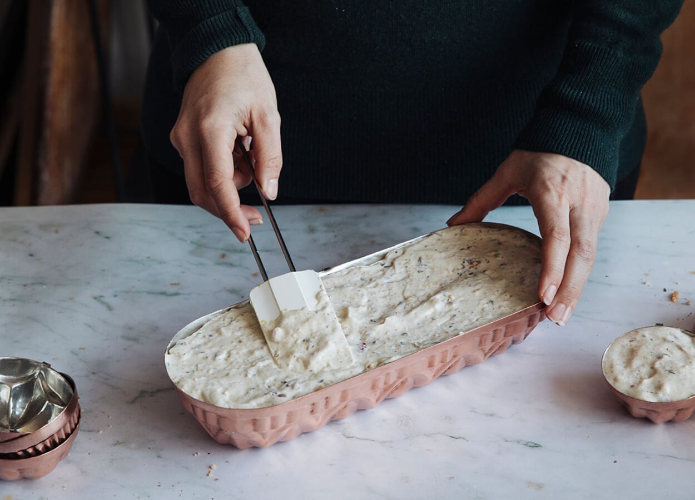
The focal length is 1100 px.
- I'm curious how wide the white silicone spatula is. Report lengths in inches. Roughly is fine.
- approximately 2 in
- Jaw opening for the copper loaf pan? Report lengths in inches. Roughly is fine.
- approximately 4 in
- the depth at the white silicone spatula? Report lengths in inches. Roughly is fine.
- approximately 35 in
